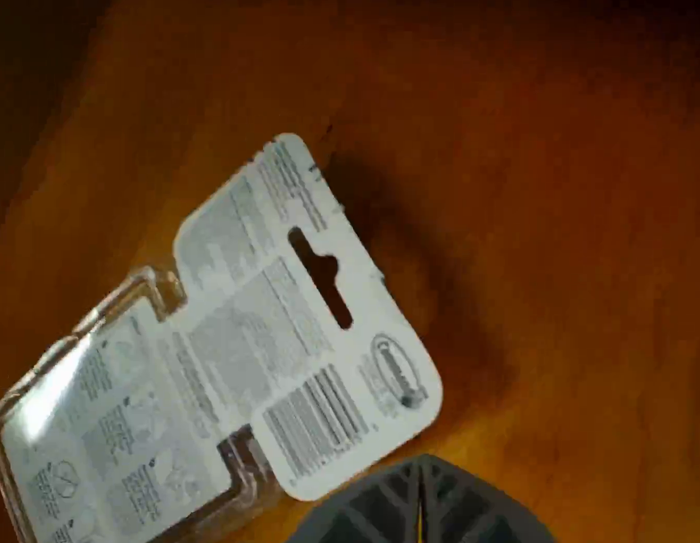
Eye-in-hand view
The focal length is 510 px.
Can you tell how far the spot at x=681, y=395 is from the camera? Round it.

12 centimetres, roughly.

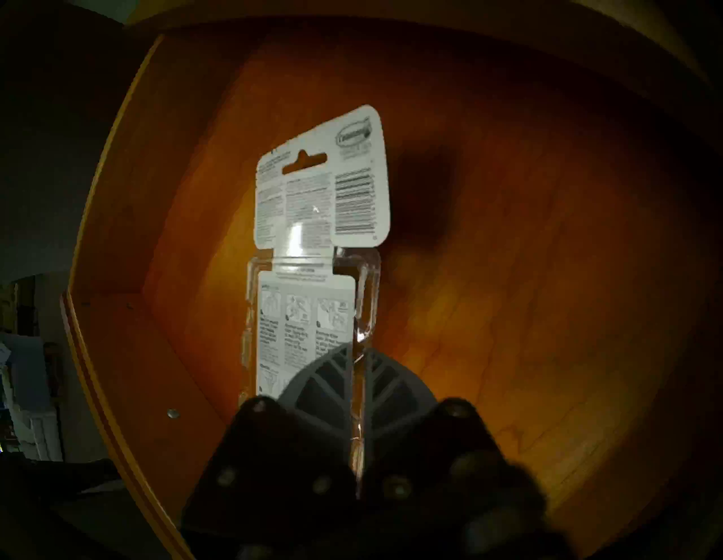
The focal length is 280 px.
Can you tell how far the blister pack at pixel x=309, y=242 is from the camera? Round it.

13 centimetres, roughly.

